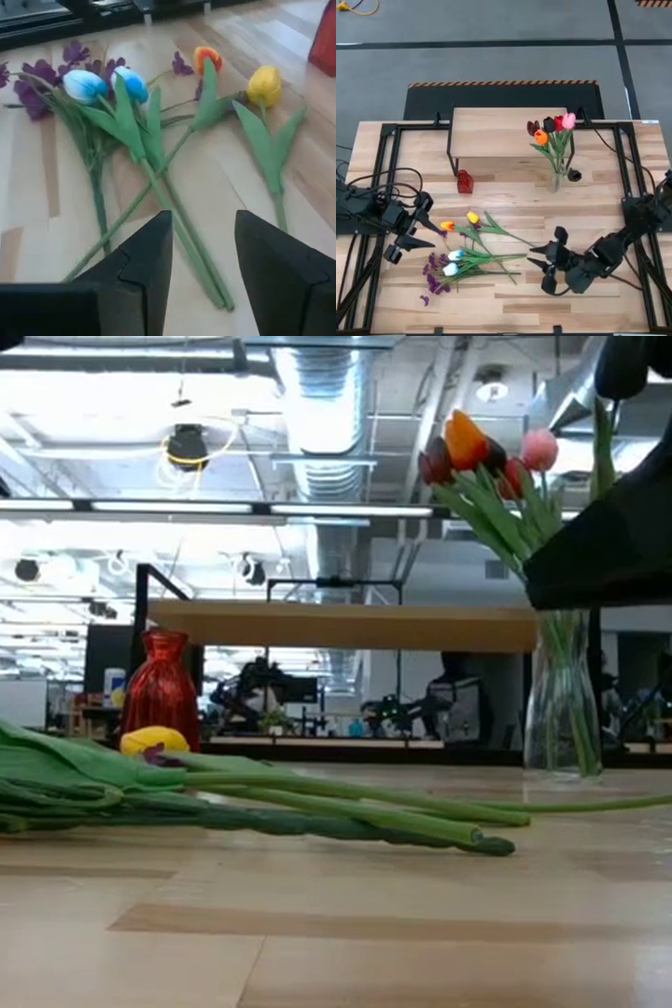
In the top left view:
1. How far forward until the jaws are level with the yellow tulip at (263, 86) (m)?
Estimated 0.205 metres.
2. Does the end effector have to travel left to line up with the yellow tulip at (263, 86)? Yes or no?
No
